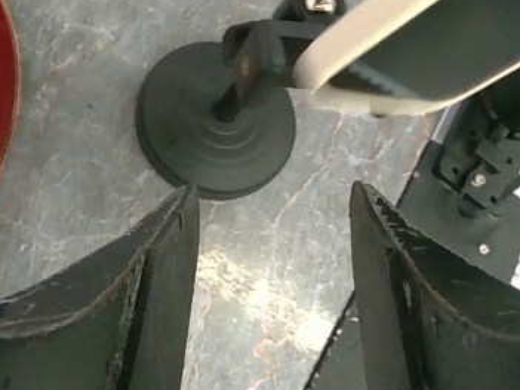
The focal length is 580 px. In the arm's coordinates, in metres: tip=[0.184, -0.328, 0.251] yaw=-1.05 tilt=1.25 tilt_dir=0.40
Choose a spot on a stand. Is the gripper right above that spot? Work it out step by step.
Stand: at (217, 129)
Going straight down, the gripper lands at: (147, 282)
Error right in the picture ~ 0.036 m
Error up in the picture ~ 0.099 m
Picture right, in the arm's axes = (cos(yaw), sin(yaw)) = (cos(-1.05), sin(-1.05)) = (0.498, -0.867)
Picture up, in the arm's axes = (-sin(yaw), cos(yaw)) = (0.867, 0.498)
Move = error right * picture right + error up * picture up = 0.036 * (0.498, -0.867) + 0.099 * (0.867, 0.498) = (0.104, 0.018) m
Goal = tip + move = (0.184, -0.328) + (0.104, 0.018) = (0.288, -0.310) m
Length of the move = sqrt(0.104**2 + 0.018**2) = 0.106 m
Lined up (within 0.02 m)? 0.106 >= 0.02, so no
